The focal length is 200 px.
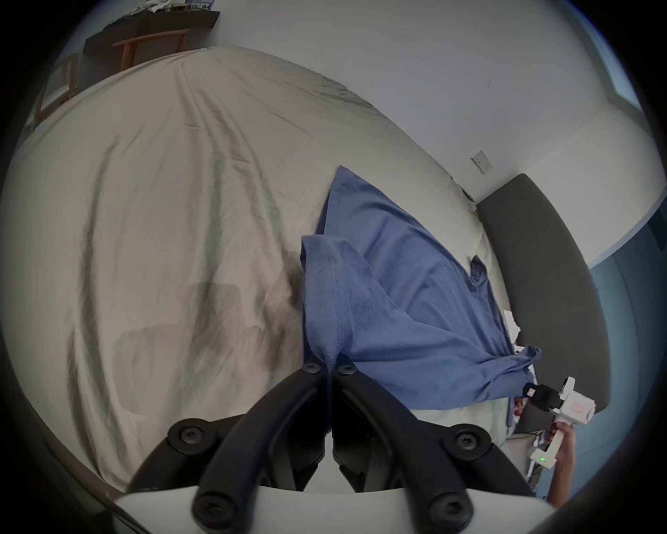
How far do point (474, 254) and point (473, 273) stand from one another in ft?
0.539

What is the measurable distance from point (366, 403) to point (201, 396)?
14.4 cm

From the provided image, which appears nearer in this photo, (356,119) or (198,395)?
(198,395)

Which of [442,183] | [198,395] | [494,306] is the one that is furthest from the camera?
[442,183]

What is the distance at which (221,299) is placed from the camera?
0.529 ft

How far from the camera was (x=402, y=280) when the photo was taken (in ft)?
0.987

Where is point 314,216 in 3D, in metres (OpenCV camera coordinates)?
(-0.026, -0.070, 0.264)

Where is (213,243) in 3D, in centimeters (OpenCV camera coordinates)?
(-12.1, -2.5, 17.5)

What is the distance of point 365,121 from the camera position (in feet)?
2.069

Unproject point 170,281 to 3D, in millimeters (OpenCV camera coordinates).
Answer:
(-148, 12, 139)

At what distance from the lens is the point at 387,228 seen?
1.094ft

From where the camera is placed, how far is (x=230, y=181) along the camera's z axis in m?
0.212

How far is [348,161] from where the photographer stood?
0.387m

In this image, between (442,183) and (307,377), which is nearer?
(307,377)

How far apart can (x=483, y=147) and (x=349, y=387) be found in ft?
4.931

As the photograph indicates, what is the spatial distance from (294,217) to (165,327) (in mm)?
191

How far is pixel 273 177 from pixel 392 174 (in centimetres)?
36.5

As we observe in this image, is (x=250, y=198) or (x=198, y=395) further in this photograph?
(x=250, y=198)

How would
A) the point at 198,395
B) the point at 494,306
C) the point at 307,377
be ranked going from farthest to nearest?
the point at 494,306
the point at 198,395
the point at 307,377

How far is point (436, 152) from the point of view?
1.021 metres

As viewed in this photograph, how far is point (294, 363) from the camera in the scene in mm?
174

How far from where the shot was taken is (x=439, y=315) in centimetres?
32.1

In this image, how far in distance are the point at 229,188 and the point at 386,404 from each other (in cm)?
25.5
